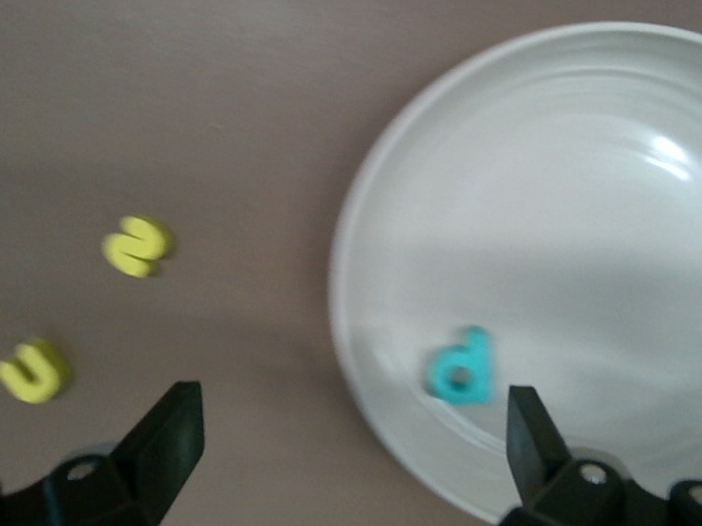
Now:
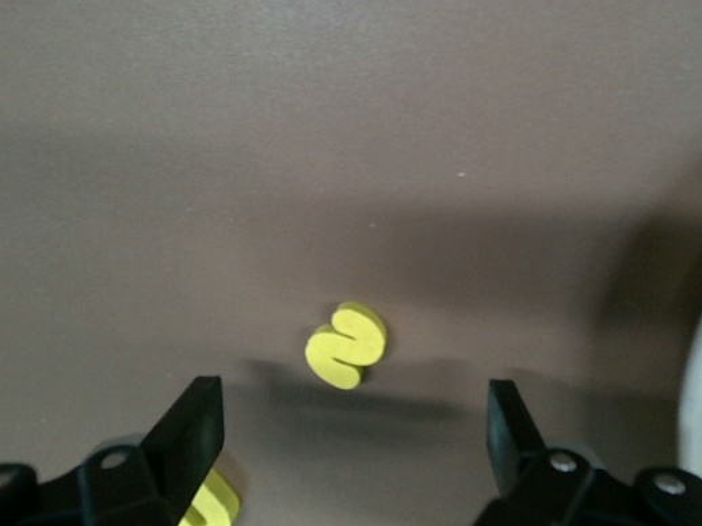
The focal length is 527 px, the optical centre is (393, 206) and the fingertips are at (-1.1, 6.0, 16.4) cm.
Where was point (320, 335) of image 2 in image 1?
[112, 235]
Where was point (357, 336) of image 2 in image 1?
[143, 238]
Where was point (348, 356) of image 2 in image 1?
[136, 252]
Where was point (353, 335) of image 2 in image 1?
[139, 236]
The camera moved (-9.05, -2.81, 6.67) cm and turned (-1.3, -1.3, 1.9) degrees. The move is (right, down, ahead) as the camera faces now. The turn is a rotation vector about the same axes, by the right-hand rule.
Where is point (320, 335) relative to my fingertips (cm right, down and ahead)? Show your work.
In image 1: (112, 235)
Lens distortion: small
Corrected for the turn = (112, 235) rotated by (1.3, 1.3, -1.9) degrees = (128, 232)
Parallax in x = 128 - 320 = -192 px
Pixels from centre = 128 - 393 = -265 px
Depth = (focal length * move right - pixels from centre * move ahead) / parallax = (527 * (-9.05) - (-265) * 6.67) / (-192) = (-4769.35 - (-1767.55)) / (-192) = -3001.8 / (-192) = 15.6 cm
Right of the camera = (x - centre x) * depth / focal length = (320 - 393) * 15.6 / 527 = -2.2 cm
Down from the camera = (y - centre y) * depth / focal length = (335 - 206) * 15.6 / 527 = 3.8 cm
Offset = (right, down, depth) - fingertips = (-2.2, 3.8, 15.6) - (-1.1, 6.0, 16.4) = (-1.1, -2.2, -0.8) cm
Between the fingers? no
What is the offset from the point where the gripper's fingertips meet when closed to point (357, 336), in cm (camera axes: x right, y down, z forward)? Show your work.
In image 1: (143, 238)
Lens distortion: small
Corrected for the turn = (143, 238) rotated by (1.3, 1.3, -1.9) degrees = (159, 234)
Parallax in x = 159 - 357 = -198 px
Pixels from centre = 159 - 393 = -234 px
Depth = (focal length * move right - pixels from centre * move ahead) / parallax = (527 * (-9.05) - (-234) * 6.67) / (-198) = (-4769.35 - (-1560.78)) / (-198) = -3208.57 / (-198) = 16.2 cm
Right of the camera = (x - centre x) * depth / focal length = (357 - 393) * 16.2 / 527 = -1.1 cm
Down from the camera = (y - centre y) * depth / focal length = (336 - 206) * 16.2 / 527 = 4.0 cm
Offset = (right, down, depth) - fingertips = (-1.1, 4.0, 16.2) - (-1.1, 6.0, 16.4) = (0.0, -2.0, -0.2) cm
Between the fingers? no
